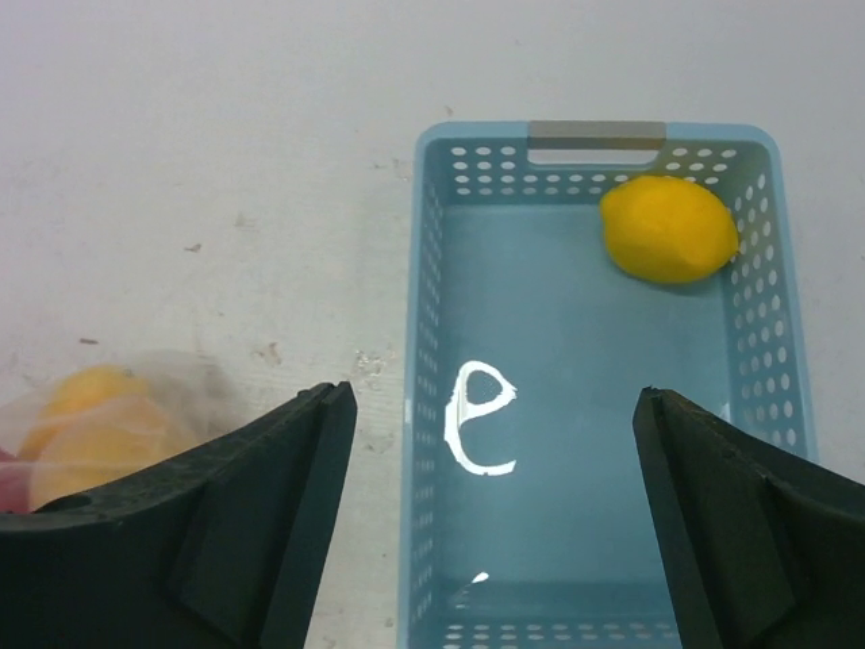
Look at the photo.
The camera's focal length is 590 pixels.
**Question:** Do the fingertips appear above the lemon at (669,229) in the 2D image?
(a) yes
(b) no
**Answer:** (b)

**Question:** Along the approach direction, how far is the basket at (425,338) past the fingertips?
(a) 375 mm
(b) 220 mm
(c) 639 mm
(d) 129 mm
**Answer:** (d)

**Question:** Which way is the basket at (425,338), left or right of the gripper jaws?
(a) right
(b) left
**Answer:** (b)

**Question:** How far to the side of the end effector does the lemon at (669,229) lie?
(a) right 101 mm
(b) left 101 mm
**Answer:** (a)

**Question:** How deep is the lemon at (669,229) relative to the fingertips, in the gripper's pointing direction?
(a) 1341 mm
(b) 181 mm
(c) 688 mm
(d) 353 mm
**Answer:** (b)

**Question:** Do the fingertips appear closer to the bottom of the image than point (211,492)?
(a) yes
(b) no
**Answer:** (b)

